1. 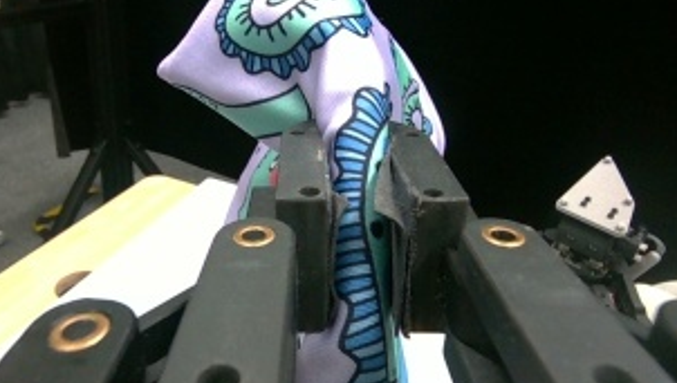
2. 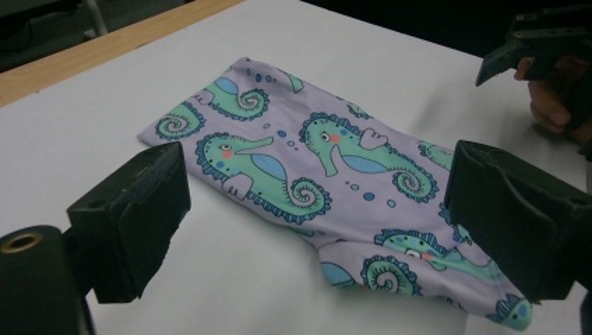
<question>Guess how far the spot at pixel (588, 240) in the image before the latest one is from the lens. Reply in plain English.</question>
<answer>Around 418 millimeters.</answer>
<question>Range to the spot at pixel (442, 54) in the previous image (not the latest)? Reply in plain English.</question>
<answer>Looks like 1169 millimeters.</answer>
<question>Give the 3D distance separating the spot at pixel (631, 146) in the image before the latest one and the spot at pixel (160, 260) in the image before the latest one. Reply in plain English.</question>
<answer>Close to 1045 millimeters.</answer>
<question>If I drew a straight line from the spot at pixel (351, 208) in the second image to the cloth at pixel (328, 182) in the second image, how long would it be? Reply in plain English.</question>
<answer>About 32 millimeters apart.</answer>
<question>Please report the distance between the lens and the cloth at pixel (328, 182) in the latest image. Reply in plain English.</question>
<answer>The camera is 238 millimeters from the cloth at pixel (328, 182) in the latest image.</answer>
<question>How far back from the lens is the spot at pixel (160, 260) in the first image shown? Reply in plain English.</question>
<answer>Approximately 534 millimeters.</answer>
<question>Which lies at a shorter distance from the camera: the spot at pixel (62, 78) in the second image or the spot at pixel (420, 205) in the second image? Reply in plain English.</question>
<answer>Pretty sure it's the spot at pixel (420, 205) in the second image.</answer>
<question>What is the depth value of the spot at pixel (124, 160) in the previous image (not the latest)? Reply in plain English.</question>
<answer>It's about 1573 millimeters away.</answer>
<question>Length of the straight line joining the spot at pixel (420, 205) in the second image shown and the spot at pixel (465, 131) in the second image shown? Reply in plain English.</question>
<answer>approx 145 millimeters</answer>
